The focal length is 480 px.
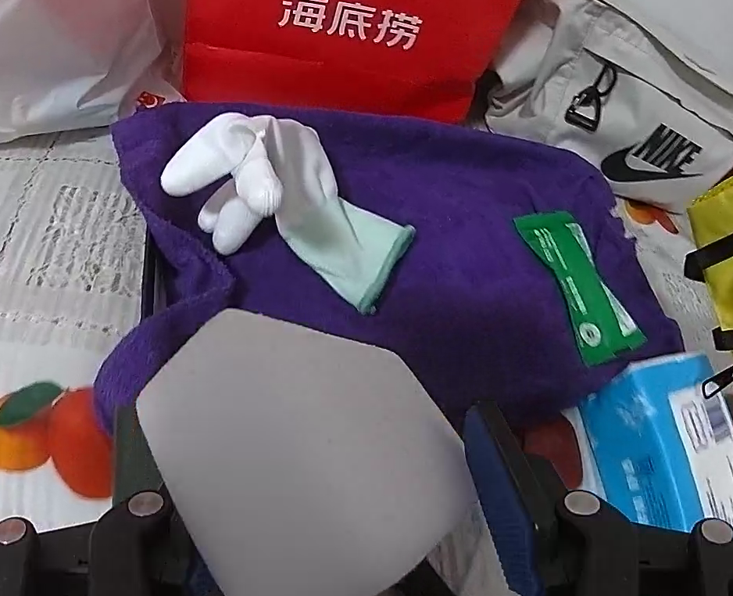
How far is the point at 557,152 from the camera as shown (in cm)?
37.3

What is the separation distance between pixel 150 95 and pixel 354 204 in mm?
176

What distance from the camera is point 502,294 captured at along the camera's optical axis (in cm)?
30.5

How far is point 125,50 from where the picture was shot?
0.26m

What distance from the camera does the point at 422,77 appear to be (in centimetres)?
33.0

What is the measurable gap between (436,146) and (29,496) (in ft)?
1.11

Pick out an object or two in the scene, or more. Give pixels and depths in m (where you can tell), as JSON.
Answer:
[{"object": "purple towel", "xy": [449, 293], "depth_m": 0.293}, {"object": "grey card", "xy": [292, 464]}]

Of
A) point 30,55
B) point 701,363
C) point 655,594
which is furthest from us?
point 701,363

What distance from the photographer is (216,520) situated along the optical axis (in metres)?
0.09

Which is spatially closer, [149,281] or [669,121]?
[149,281]

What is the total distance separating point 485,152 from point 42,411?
13.59 inches

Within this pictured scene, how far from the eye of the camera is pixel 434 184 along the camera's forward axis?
347mm

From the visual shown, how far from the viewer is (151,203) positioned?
0.736 feet

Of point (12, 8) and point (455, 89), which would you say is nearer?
point (12, 8)

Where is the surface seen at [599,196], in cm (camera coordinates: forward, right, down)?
(35.8, 19.3, -8.3)

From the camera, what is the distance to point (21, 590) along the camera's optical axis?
4.9cm

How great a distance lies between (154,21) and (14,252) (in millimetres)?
195

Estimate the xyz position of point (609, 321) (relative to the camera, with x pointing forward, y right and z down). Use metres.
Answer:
(0.308, 0.171, 0.017)
